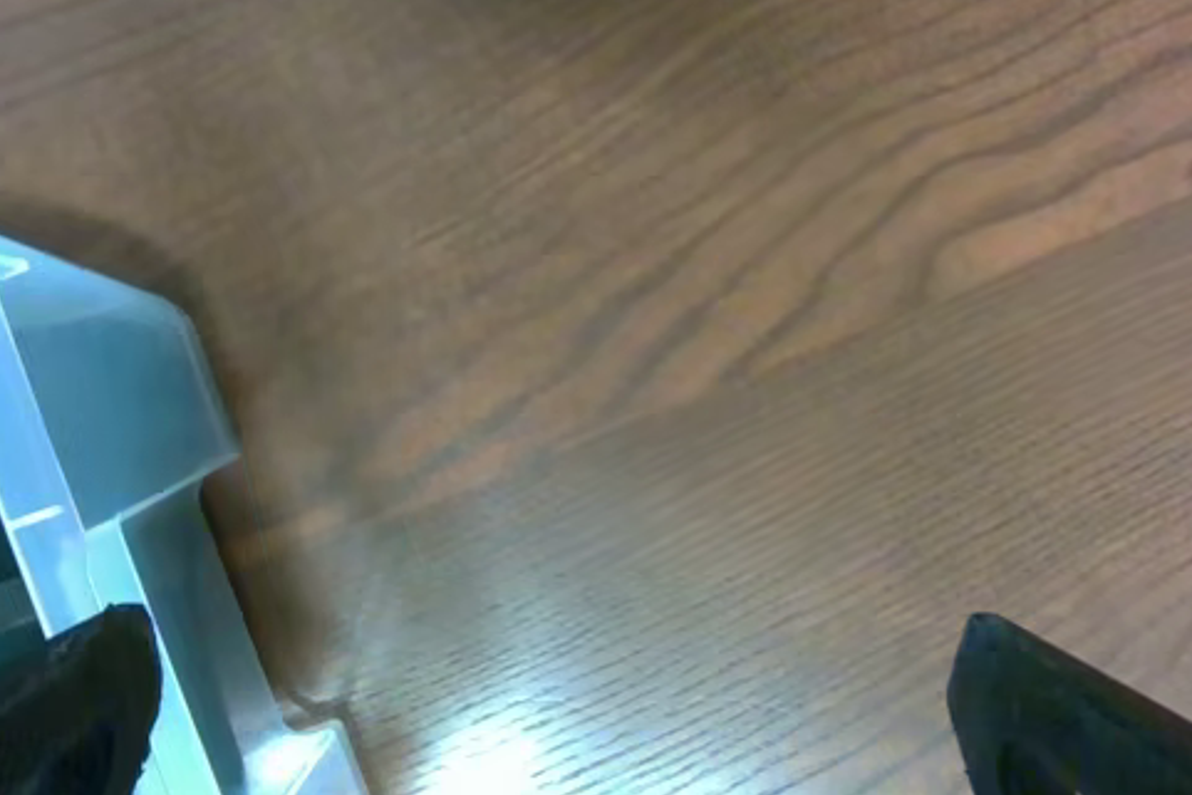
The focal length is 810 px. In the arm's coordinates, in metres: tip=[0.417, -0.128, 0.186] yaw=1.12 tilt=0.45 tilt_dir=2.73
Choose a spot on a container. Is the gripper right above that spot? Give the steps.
Container: pixel (73, 355)
Where the gripper would land: (565, 490)
Gap right in the picture ≈ -0.115 m
Gap up in the picture ≈ 0.042 m
Picture right, in the arm's axes = (cos(yaw), sin(yaw)) = (cos(1.12), sin(1.12)) = (0.436, 0.900)
Picture up, in the arm's axes = (-sin(yaw), cos(yaw)) = (-0.900, 0.436)
Move = gap right × picture right + gap up × picture up = -0.115 × (0.436, 0.900) + 0.042 × (-0.900, 0.436) = (-0.088, -0.085) m
New position = tip + move = (0.417, -0.128) + (-0.088, -0.085) = (0.329, -0.213) m
Length of the move = √((-0.088)² + (-0.085)²) = 0.122 m
Lined up (within 0.02 m)? 0.122 ≥ 0.02, so no
